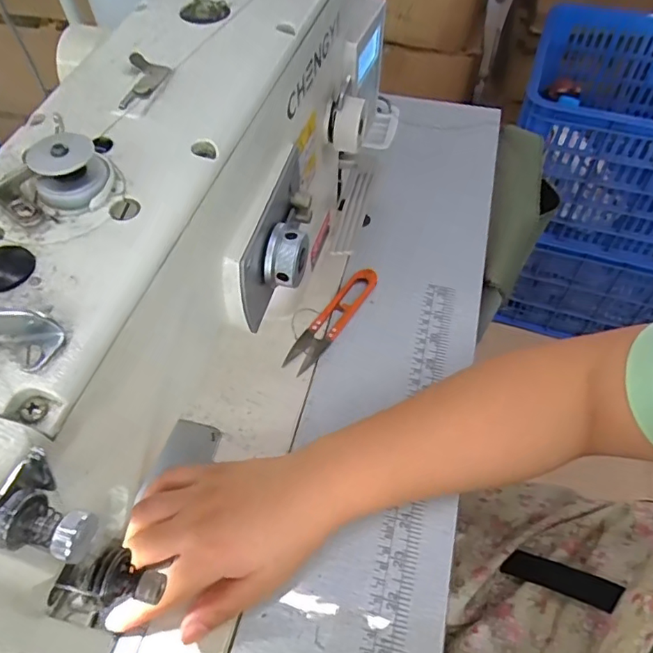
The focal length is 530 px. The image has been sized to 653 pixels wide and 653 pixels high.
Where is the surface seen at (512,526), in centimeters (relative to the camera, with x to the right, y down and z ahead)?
(18.2, 19.7, 51.6)

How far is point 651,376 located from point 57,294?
0.302 m

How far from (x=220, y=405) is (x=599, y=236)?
985mm

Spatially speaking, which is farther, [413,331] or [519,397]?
[413,331]

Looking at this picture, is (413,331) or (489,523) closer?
(413,331)

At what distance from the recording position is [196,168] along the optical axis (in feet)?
0.745

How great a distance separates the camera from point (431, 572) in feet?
1.129

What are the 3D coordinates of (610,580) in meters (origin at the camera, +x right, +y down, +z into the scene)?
(0.232, 0.207, 0.430)

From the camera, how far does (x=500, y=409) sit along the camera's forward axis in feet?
1.079

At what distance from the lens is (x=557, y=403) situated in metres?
0.332

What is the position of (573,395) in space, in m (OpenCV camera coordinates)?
(0.157, 0.043, 0.332)

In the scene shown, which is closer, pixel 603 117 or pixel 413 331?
pixel 413 331

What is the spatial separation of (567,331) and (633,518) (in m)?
0.919

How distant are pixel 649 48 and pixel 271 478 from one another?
1483 millimetres

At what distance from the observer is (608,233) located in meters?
1.089

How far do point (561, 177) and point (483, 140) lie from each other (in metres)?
0.526

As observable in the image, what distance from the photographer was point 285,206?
32.9 centimetres

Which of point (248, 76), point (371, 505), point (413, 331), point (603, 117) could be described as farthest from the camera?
point (603, 117)

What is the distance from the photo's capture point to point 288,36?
0.290 m

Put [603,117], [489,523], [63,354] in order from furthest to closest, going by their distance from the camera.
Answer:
1. [603,117]
2. [489,523]
3. [63,354]

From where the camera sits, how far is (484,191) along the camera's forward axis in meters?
0.578

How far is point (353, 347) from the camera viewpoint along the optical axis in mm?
440

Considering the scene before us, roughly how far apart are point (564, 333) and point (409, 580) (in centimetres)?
113.6
